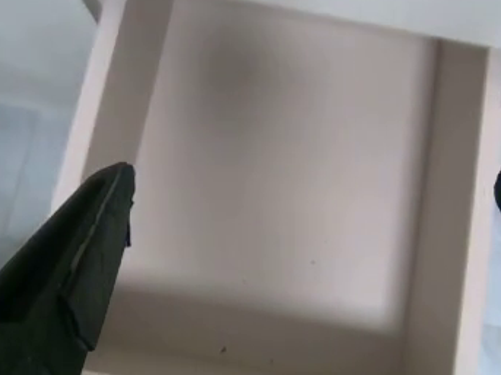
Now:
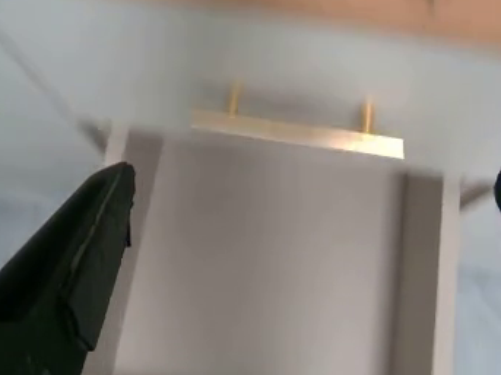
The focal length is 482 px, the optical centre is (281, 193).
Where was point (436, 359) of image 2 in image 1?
[470, 257]
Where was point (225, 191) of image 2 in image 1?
[238, 84]
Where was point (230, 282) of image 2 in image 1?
[241, 182]
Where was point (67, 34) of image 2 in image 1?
out of view
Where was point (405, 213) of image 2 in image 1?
[436, 112]
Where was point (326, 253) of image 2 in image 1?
[347, 154]
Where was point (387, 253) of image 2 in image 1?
[414, 156]
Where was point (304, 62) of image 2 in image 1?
out of view
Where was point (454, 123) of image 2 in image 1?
out of view
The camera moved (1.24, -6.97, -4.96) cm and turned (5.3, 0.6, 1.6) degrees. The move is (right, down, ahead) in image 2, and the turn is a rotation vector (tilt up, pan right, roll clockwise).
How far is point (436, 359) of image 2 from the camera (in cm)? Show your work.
In image 1: (470, 257)
Lens distortion: small
With the camera's turn undone = (470, 257) rotated by (-5.3, -0.6, -1.6) degrees = (470, 297)
Parallax in y = 297 - 359 = -62 px
Pixels from centre = 297 - 193 = 104 px
Depth = (focal length * move down - pixels from centre * move ahead) / parallax = (482 * (-6.97) - 104 * (-4.96)) / (-62) = (-3359.54 - (-515.84)) / (-62) = -2843.7 / (-62) = 45.9 cm
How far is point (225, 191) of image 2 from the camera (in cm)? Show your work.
In image 1: (238, 84)
Lens distortion: small
With the camera's turn undone = (238, 84) rotated by (-5.3, -0.6, -1.6) degrees = (231, 131)
Parallax in y = 131 - 191 = -60 px
Pixels from centre = 131 - 193 = -62 px
Depth = (focal length * move down - pixels from centre * move ahead) / parallax = (482 * (-6.97) - (-62) * (-4.96)) / (-60) = (-3359.54 - 307.52) / (-60) = -3667.06 / (-60) = 61.1 cm
